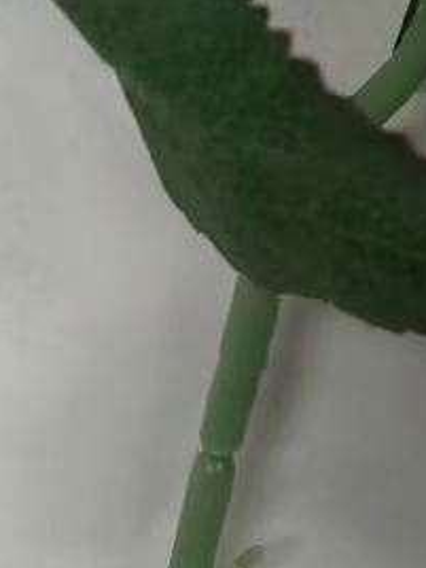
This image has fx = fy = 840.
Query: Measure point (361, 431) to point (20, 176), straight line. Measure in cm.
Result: 5.9 cm.
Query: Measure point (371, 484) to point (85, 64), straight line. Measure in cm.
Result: 7.0 cm.
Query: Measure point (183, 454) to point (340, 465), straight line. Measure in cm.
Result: 2.3 cm.
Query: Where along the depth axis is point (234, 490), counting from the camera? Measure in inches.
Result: 4.8 in.
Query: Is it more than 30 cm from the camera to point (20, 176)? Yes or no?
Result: No.
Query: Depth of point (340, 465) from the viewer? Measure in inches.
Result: 4.7 in.
